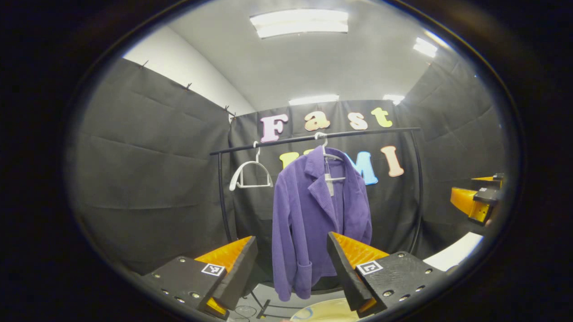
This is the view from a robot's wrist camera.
Question: Can you tell me whether the spot at pixel x=219, y=79 or the spot at pixel x=352, y=121 is closer to the camera?
Answer: Looking at the spot at pixel x=219, y=79 and the spot at pixel x=352, y=121, the camera sits closer to the spot at pixel x=352, y=121.

Question: From the camera's viewpoint, is the spot at pixel x=237, y=91 closer in than the spot at pixel x=279, y=246?
Answer: no

Question: Depth of the spot at pixel x=243, y=100 from the viewer? Measure in cm.
Answer: The distance from the camera to the spot at pixel x=243, y=100 is 266.6 centimeters.

Question: What's the spatial distance between the spot at pixel x=229, y=196 and the spot at pixel x=237, y=91? Measure in cm.
Answer: The direct distance between the spot at pixel x=229, y=196 and the spot at pixel x=237, y=91 works out to 239.2 centimeters.

